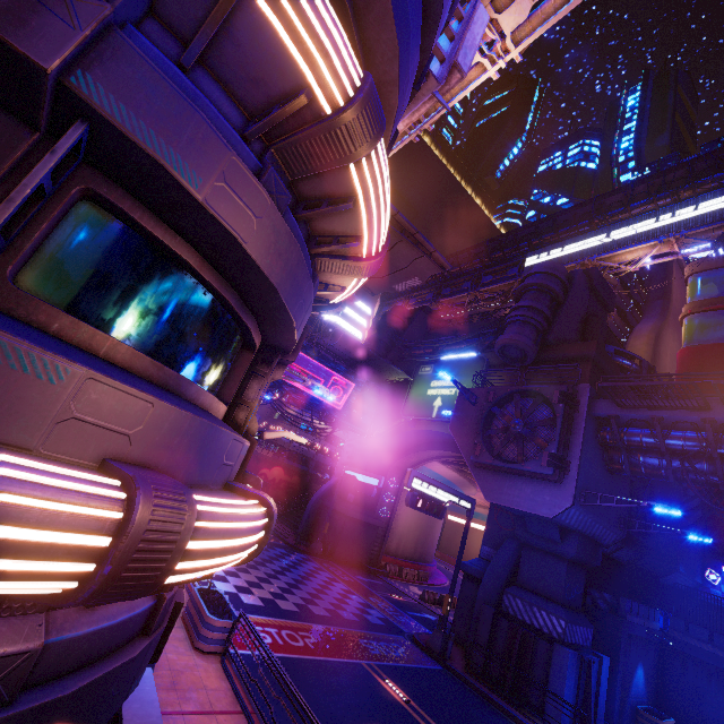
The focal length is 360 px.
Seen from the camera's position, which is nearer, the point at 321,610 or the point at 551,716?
the point at 551,716

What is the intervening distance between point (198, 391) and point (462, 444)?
59.4 feet

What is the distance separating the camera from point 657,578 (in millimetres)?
21328

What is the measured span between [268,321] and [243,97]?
257 centimetres

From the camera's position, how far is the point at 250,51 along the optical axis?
137 inches

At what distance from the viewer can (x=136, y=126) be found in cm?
282

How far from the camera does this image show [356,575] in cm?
2817

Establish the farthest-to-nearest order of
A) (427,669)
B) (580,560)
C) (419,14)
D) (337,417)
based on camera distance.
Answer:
(337,417), (580,560), (427,669), (419,14)

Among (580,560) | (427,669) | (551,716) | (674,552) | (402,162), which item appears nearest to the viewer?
(551,716)

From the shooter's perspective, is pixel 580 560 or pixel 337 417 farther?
pixel 337 417

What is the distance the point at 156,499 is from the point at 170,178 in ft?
8.48

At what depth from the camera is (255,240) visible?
3.80 meters

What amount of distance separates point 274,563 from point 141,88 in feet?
80.8

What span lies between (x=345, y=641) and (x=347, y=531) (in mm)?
16744

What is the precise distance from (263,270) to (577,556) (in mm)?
19078

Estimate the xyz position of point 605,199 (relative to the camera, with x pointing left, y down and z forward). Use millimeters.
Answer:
(-29042, -19339, 43125)

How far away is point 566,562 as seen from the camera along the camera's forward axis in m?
16.5

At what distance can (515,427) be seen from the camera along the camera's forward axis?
17.1m

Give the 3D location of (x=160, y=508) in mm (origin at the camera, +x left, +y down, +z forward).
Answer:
(1435, 1041, 2572)

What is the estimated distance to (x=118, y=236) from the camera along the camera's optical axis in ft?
11.2

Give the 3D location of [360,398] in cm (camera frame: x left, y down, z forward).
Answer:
(17, 361, 3556)

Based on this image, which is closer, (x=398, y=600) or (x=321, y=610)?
(x=321, y=610)

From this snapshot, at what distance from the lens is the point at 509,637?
16.0 m
